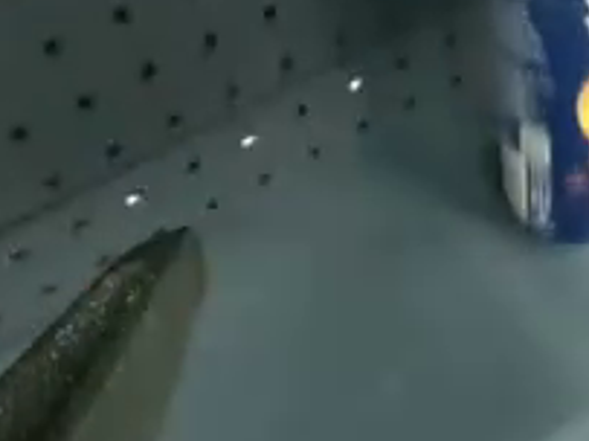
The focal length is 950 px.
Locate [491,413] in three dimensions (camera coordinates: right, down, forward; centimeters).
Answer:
(7.1, 7.0, 33.9)

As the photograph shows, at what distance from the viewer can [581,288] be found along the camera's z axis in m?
0.37

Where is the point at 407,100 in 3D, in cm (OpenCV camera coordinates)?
(5.0, -5.2, 42.3)

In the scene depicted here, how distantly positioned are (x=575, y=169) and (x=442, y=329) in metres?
0.08

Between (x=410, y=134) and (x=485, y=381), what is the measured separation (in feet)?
0.42

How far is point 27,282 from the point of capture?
379 millimetres

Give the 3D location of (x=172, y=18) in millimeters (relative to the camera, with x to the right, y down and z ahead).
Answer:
(-37, -65, 338)

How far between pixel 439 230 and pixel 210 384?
0.11 m

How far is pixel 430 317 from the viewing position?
37.0 cm

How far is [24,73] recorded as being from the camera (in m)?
0.32

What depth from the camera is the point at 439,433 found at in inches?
13.33

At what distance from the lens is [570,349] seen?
1.149 feet

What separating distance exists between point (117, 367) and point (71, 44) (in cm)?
23.2

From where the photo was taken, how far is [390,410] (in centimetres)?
34.8

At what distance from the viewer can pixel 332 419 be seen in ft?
1.15

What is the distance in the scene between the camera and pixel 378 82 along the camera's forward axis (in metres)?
0.41
